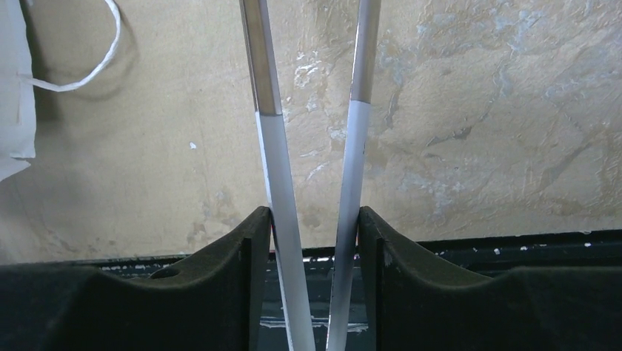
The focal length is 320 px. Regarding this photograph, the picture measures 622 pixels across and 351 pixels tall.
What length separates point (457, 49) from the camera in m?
0.171

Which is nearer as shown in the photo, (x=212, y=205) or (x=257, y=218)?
(x=257, y=218)

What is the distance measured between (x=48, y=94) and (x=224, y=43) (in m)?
0.184

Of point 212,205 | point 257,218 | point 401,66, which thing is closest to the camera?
point 257,218

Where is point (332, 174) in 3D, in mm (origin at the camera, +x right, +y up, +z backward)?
(15, 1, -221)

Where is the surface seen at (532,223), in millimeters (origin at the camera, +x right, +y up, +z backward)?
(135, -29, -190)

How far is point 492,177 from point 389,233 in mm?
117

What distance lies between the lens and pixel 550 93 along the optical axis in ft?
0.537

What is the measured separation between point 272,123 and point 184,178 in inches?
6.52

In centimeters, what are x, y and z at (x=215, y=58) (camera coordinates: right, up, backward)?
(-6.5, 7.9, -21.7)

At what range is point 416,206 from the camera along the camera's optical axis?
0.689 feet

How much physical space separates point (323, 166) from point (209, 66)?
0.104 meters

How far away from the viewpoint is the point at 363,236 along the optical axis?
12.6cm

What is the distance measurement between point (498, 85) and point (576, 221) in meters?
0.094

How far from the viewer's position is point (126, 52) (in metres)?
0.238

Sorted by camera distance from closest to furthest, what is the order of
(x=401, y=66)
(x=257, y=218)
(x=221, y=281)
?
(x=221, y=281) < (x=257, y=218) < (x=401, y=66)

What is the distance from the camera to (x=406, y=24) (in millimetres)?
174

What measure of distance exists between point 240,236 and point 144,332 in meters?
0.059

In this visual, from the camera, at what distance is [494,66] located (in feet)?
0.550

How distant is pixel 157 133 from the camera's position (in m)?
0.256

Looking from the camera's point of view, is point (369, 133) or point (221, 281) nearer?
point (221, 281)

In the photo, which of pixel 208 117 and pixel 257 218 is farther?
pixel 208 117

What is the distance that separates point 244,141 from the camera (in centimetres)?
23.4
